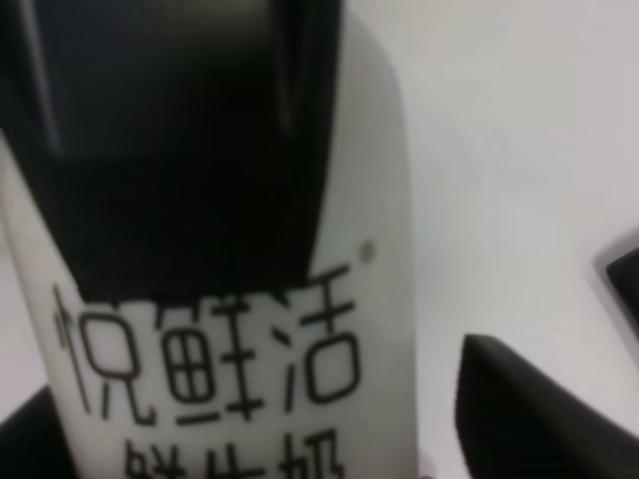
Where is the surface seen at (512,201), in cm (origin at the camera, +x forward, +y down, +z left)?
(40.2, -3.3, -12.3)

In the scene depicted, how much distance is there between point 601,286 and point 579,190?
6.8cm

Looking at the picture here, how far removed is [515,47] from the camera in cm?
43.4

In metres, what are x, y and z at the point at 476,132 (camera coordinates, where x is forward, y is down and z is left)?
(0.421, -0.082, -0.104)

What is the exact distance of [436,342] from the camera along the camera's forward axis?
0.360 metres

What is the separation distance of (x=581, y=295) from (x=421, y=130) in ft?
0.487

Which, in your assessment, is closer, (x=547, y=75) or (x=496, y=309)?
(x=496, y=309)

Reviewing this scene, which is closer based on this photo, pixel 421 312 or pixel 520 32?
pixel 421 312

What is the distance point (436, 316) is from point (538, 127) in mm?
159

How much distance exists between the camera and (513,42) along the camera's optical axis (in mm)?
434

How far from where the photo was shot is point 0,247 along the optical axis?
0.356 metres

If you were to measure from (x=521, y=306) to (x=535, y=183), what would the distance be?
0.089 metres

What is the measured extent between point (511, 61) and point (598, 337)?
20.0cm

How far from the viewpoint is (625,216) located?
1.309ft

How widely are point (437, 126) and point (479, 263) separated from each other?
0.103m

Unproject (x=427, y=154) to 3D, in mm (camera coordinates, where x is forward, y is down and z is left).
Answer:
(412, -66, -69)

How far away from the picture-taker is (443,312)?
36.8 cm

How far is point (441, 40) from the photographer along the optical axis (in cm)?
43.4

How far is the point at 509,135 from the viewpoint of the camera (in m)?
0.422

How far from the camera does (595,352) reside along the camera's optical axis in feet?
1.191

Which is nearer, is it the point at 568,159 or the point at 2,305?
the point at 2,305
